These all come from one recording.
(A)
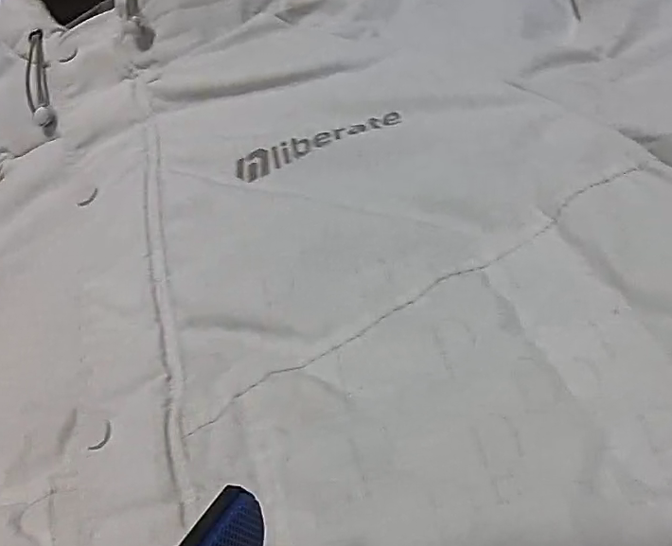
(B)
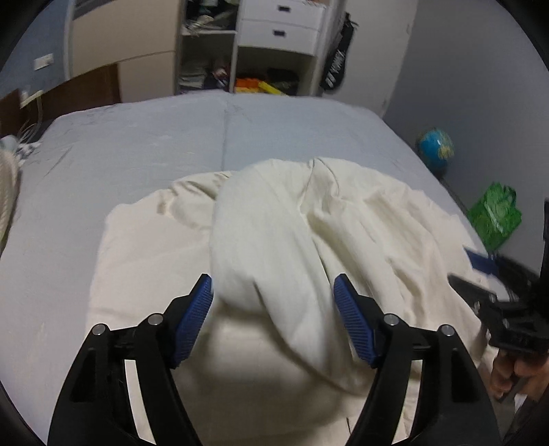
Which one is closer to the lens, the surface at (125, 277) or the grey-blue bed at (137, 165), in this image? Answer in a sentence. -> The surface at (125, 277) and the grey-blue bed at (137, 165) differ in depth, and the closer of them is the surface at (125, 277).
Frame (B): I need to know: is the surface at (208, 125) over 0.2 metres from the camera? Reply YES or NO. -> YES
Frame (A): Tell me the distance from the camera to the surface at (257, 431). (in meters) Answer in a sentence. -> The range from the camera to the surface at (257, 431) is 0.206 metres.
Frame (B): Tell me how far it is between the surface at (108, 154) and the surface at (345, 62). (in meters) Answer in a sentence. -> Measured point to point, the surface at (108, 154) and the surface at (345, 62) are 1.911 metres apart.
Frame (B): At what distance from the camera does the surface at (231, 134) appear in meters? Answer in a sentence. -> The distance from the camera to the surface at (231, 134) is 0.478 metres.
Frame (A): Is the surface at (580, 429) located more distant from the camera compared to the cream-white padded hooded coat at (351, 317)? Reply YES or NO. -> NO
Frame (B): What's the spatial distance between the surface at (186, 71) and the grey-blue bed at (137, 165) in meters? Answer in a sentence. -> The surface at (186, 71) and the grey-blue bed at (137, 165) are 1.376 metres apart.
